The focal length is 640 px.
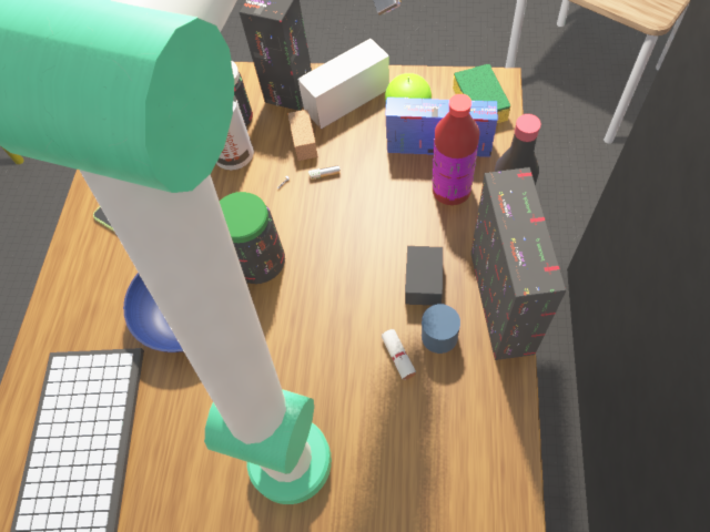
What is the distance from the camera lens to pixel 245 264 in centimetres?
91.3

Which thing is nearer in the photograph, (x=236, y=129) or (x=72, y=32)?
(x=72, y=32)

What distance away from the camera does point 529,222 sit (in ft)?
2.470

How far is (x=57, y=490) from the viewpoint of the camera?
0.834m

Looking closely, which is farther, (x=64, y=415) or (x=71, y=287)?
(x=71, y=287)

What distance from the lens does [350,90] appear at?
1.079 metres

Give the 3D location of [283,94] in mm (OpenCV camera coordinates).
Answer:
(-122, -293, 1107)

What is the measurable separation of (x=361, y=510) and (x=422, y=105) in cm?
59.6

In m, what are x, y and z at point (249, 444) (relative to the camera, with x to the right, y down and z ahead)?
(-0.103, 0.175, 0.634)

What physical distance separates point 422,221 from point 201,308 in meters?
0.627

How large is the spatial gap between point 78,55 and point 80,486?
713 millimetres

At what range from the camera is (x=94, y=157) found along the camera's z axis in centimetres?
28.7

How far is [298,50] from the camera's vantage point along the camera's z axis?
1.051 m

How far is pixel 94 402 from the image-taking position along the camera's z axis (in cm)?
88.6

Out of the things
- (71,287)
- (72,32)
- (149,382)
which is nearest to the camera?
(72,32)

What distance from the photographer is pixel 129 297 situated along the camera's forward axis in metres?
0.934

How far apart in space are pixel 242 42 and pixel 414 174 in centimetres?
151.7
